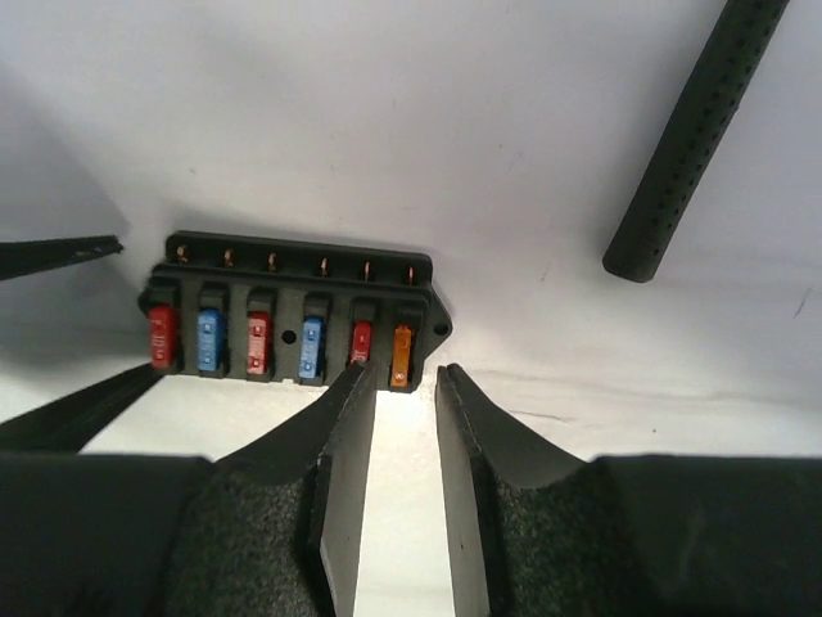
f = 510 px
[request] How should I move, left or right, to get my gripper in line with the black perforated hammer handle at (735, 48)?
[reply] I'd say right.
[request] Is the fingertip distance to the small orange fuse at (401, 365) shorter than 7 centimeters?
[reply] yes
[request] Given the gripper's current pointing direction, how far ahead of the fingertips is the black perforated hammer handle at (735, 48)? I need it in cm. No need to be exact.
[reply] Still 8 centimeters.
